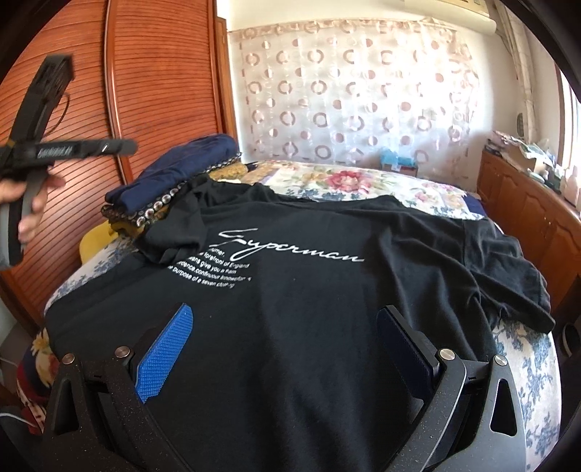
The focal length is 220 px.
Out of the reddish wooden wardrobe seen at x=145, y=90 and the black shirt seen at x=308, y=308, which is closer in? The black shirt.
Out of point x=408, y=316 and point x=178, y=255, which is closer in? Point x=408, y=316.
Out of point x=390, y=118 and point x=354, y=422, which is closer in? Point x=354, y=422.
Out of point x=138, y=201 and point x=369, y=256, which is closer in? Point x=369, y=256.
